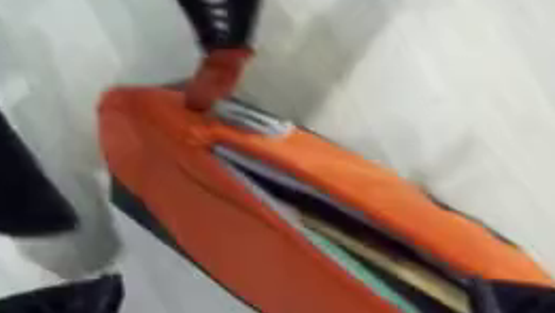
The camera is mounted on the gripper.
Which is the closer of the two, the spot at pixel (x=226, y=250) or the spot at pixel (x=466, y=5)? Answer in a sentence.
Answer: Comparing the spot at pixel (x=226, y=250) with the spot at pixel (x=466, y=5), the nearer to the camera is the spot at pixel (x=226, y=250).
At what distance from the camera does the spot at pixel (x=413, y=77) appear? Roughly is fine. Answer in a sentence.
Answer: Judging by eye, the spot at pixel (x=413, y=77) is 0.41 m from the camera.
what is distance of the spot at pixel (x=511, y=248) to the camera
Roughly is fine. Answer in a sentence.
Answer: Measured from the camera, the spot at pixel (x=511, y=248) is 0.35 m away.
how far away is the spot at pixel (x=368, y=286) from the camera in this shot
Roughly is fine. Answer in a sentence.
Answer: The range from the camera to the spot at pixel (x=368, y=286) is 0.30 m.
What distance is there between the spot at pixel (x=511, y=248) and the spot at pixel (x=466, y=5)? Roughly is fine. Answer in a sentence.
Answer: The estimated distance from the spot at pixel (x=466, y=5) to the spot at pixel (x=511, y=248) is 0.14 m.
